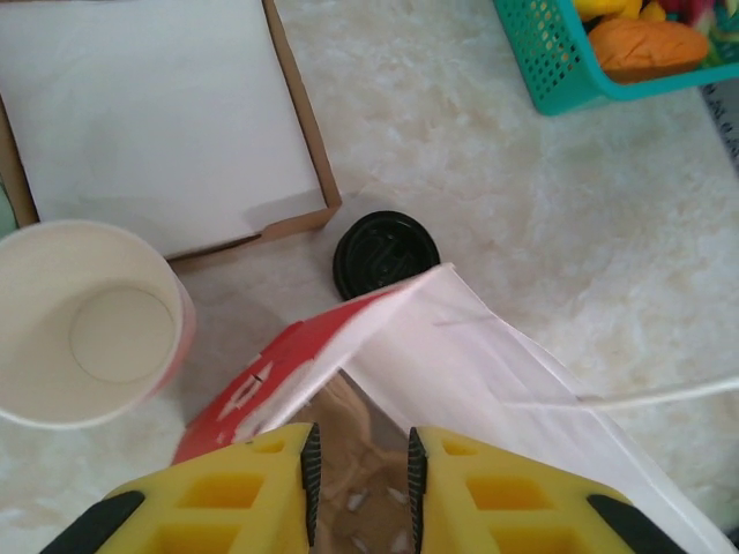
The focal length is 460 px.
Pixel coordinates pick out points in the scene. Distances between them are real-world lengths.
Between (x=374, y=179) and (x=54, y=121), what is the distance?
251 mm

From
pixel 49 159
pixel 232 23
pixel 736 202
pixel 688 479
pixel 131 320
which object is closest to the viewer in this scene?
pixel 131 320

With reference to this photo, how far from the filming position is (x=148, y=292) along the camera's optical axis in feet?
0.958

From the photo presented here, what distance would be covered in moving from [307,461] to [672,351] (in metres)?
0.533

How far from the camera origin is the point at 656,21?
17.31 inches

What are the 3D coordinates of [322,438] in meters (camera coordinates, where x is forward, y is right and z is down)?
(0.348, -0.030, 0.121)

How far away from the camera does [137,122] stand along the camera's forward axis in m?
0.334

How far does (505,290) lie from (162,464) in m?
0.329

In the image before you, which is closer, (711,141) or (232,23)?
(232,23)

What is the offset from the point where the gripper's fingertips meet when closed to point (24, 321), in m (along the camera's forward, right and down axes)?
(0.130, -0.169, -0.014)

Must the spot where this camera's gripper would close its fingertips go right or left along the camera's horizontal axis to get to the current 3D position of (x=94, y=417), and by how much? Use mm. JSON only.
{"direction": "left", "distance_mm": 112}

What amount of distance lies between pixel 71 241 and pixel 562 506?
22.4cm

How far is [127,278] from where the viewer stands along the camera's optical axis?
0.892 ft

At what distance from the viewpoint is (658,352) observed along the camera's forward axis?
1.578 feet

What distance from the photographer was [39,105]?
1.038 ft

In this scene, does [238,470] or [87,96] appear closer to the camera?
[238,470]

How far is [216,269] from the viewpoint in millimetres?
363

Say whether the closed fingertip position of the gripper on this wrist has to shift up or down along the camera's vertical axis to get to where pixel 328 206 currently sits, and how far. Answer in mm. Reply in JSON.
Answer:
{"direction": "up", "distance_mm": 94}

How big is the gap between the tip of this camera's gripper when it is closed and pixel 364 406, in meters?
0.271

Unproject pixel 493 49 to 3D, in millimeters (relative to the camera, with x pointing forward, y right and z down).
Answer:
(487, 142, -250)

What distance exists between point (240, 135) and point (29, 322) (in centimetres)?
20.0

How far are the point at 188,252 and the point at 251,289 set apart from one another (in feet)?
0.194

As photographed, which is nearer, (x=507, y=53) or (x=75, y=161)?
(x=75, y=161)

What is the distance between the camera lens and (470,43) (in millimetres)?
479

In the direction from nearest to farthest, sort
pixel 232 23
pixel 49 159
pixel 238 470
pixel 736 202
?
pixel 238 470 → pixel 49 159 → pixel 232 23 → pixel 736 202

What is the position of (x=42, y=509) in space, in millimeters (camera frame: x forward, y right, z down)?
(301, -215, 154)

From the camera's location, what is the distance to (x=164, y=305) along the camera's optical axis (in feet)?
0.970
